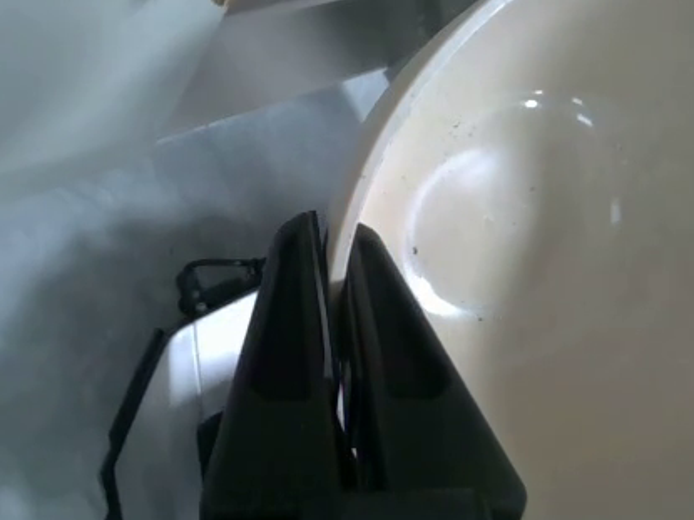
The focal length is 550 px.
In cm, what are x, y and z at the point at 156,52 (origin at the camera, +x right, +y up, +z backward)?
(-11.9, 12.9, -32.5)

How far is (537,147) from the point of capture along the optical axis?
0.542 ft

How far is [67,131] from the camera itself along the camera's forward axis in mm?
388

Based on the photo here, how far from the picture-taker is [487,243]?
0.170 metres

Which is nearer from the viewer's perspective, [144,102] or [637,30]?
[637,30]

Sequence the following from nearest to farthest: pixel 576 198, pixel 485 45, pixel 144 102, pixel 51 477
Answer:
pixel 485 45
pixel 576 198
pixel 144 102
pixel 51 477

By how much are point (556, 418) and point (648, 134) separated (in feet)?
0.289

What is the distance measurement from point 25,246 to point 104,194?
0.117 metres

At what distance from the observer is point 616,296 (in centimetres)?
17.9

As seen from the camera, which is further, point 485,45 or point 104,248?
point 104,248

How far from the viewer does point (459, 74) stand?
134 mm

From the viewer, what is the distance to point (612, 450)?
169 millimetres

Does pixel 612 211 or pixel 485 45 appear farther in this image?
pixel 612 211

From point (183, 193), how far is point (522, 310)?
2.091 ft

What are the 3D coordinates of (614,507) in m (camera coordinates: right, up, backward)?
(0.074, -0.069, -0.160)

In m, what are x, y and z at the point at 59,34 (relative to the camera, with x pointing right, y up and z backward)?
(-0.139, 0.109, -0.247)

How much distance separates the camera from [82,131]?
1.327 ft

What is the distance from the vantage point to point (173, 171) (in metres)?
0.730

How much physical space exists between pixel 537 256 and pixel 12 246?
2.147 ft

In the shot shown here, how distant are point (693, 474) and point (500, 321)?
0.210 feet

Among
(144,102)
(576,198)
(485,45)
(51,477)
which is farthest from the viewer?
(51,477)

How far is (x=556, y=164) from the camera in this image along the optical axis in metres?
0.169

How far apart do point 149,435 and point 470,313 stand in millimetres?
437
